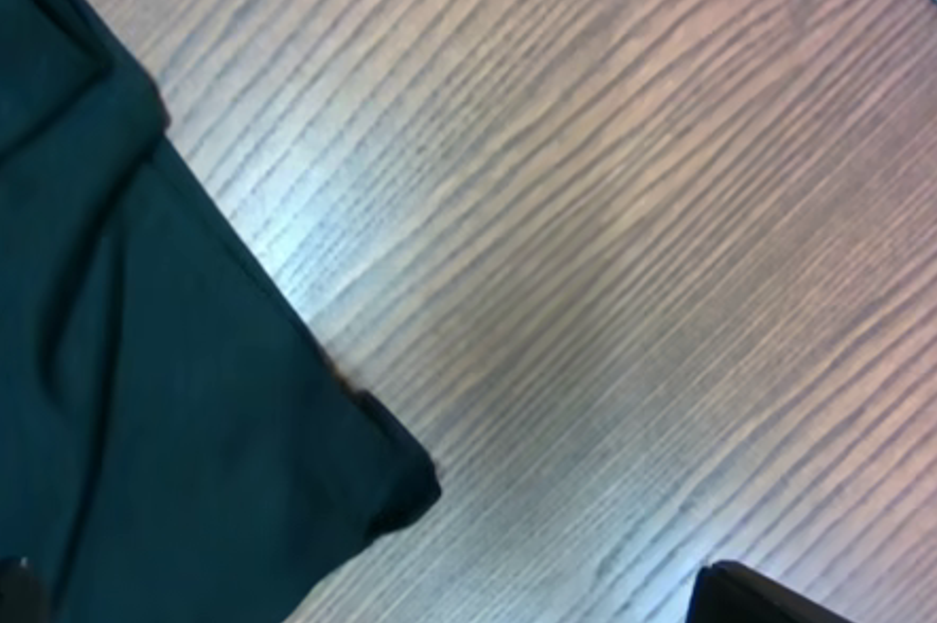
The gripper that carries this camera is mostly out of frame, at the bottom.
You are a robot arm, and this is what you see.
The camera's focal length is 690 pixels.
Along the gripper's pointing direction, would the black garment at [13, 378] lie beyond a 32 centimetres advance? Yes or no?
no

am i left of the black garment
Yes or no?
no

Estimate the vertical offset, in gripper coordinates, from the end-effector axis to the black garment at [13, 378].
6.7 centimetres down

